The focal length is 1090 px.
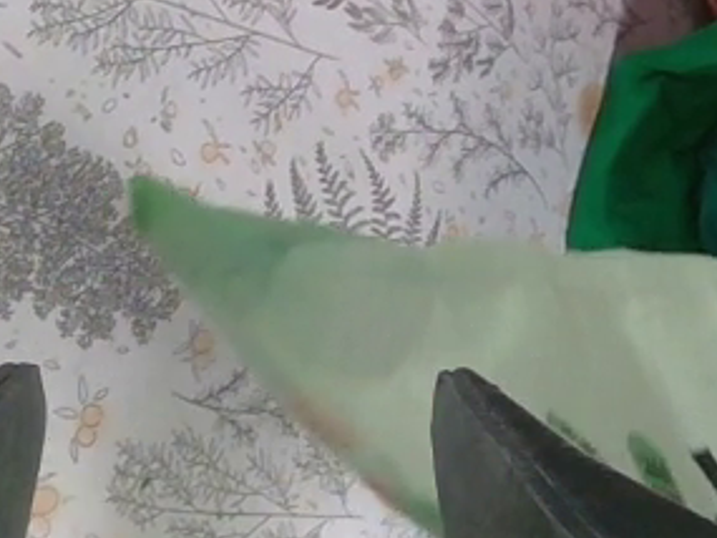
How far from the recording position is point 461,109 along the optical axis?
58.2 centimetres

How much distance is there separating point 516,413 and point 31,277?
300 millimetres

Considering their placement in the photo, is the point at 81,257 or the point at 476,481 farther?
the point at 81,257

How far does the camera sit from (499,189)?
2.002 feet

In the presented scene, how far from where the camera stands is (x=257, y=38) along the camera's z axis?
469 mm

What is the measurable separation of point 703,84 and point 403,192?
251mm

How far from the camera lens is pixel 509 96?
0.61 meters

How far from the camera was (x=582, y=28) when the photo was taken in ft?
2.20

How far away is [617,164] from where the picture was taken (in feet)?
2.26

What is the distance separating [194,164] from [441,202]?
0.552ft

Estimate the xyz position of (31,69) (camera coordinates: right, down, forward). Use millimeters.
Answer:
(-120, -73, 386)

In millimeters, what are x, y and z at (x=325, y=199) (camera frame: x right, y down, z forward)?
(-16, -32, 505)

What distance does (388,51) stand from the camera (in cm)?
53.5

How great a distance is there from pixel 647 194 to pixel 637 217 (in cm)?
1.7

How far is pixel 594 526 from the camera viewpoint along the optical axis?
91mm

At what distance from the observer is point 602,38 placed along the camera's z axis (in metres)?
0.69

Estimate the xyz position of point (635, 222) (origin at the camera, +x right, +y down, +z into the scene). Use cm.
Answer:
(17.1, -2.9, 69.6)

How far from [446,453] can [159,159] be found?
1.030ft

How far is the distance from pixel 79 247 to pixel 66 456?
0.08m
